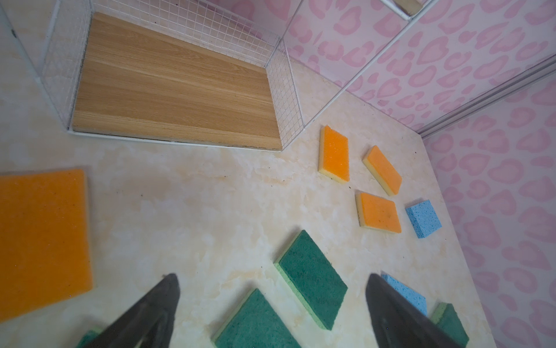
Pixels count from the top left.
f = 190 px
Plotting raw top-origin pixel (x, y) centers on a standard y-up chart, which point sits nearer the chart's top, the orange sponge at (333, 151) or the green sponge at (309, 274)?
The green sponge.
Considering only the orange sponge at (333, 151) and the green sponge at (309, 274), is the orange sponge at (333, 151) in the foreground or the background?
The background.
